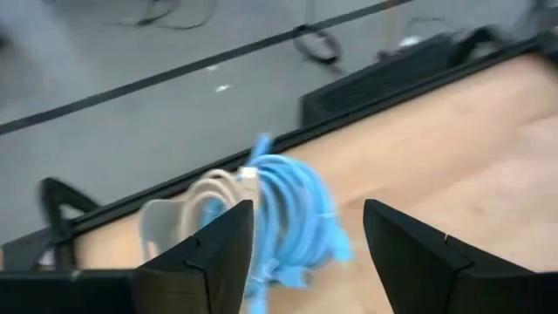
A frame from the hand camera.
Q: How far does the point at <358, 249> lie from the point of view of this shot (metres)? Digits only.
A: 0.38
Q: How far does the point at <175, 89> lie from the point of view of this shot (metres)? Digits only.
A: 1.62
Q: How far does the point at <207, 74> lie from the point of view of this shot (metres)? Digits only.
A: 1.68
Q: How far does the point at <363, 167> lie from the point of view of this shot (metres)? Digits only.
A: 0.43
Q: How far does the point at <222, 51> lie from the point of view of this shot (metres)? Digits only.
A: 1.77
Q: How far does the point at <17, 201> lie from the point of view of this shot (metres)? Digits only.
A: 1.30
